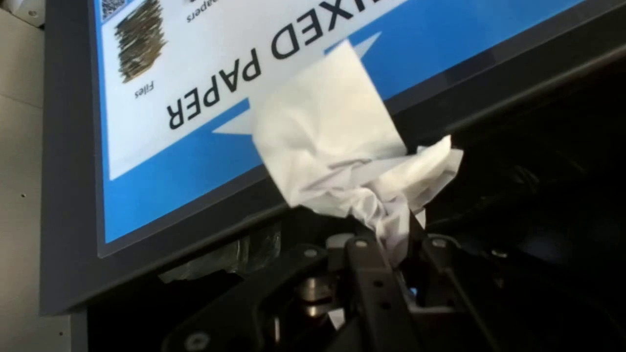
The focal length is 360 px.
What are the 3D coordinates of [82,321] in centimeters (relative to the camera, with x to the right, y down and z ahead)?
(-16.4, 10.2, 25.4)

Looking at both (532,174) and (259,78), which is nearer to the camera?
(259,78)

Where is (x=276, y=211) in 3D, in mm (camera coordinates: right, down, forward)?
(-18, 16, 168)

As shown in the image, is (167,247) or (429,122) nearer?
(429,122)

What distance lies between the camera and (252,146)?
17.8 centimetres

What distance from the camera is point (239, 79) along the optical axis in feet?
0.630

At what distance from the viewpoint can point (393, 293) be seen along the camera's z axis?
93mm

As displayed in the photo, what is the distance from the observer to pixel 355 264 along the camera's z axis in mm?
108

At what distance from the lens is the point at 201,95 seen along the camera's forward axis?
204 millimetres

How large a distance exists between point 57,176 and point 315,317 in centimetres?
23.8

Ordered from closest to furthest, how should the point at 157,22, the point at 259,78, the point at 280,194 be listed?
the point at 280,194 → the point at 259,78 → the point at 157,22

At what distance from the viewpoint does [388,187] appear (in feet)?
0.461

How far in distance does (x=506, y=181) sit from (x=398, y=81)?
1.318ft

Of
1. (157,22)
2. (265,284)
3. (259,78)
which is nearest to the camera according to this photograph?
(265,284)

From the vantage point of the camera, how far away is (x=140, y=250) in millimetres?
203

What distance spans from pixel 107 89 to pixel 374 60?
19.9cm

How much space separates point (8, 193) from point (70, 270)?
508mm

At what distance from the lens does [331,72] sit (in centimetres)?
15.0

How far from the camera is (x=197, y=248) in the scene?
7.35 inches

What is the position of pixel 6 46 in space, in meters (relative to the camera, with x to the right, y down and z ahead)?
(-0.592, -0.254, 0.689)

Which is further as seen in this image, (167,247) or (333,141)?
(167,247)

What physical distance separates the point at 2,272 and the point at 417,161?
2.196ft

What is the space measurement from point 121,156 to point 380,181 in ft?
0.569
